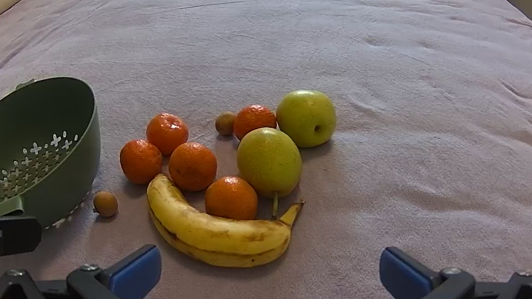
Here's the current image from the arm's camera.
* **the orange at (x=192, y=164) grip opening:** 1.9 inches
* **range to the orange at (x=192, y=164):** 12.4 inches
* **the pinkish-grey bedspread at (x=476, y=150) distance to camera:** 14.2 inches
